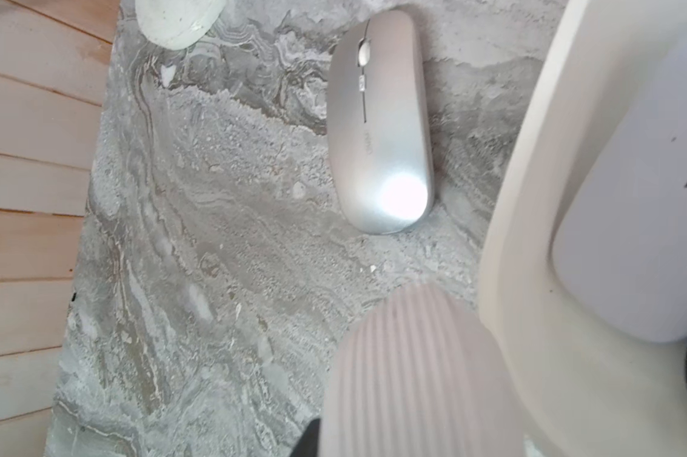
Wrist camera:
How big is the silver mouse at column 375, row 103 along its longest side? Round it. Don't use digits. Eleven centimetres
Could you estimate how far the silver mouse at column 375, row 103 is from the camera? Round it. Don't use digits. Twenty centimetres
